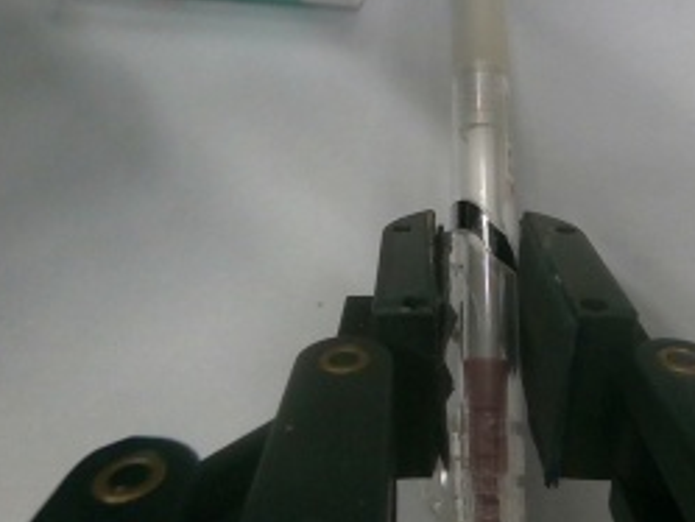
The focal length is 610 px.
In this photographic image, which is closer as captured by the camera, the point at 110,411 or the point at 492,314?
the point at 492,314

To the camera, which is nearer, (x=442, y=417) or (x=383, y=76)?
(x=442, y=417)

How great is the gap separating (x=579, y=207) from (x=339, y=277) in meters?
0.056

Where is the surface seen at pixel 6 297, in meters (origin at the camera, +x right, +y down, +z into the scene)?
(-0.080, 0.008, 0.154)

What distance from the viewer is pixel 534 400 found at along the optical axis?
0.268ft

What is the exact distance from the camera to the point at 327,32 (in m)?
0.163

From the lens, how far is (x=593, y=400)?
0.072m

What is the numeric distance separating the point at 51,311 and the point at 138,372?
0.093 feet

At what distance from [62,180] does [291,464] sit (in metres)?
0.133

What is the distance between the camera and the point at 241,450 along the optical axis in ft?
0.226

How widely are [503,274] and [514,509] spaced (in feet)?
0.102

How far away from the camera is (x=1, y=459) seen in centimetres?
13.9

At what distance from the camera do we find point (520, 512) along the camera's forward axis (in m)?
0.079

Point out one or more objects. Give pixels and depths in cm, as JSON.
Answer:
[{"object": "reddish refill", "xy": [487, 436], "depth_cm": 7.9}]

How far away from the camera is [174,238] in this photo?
150 millimetres

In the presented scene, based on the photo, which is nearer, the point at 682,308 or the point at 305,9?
the point at 682,308

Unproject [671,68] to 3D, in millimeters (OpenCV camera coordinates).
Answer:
(79, -47, 137)

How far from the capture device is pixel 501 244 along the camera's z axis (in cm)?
8.6
